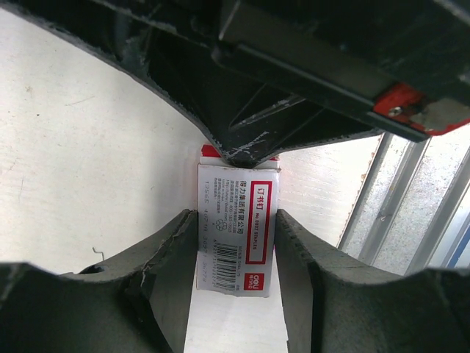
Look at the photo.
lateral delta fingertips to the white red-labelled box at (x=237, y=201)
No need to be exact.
1 mm right
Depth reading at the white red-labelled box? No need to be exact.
133 mm
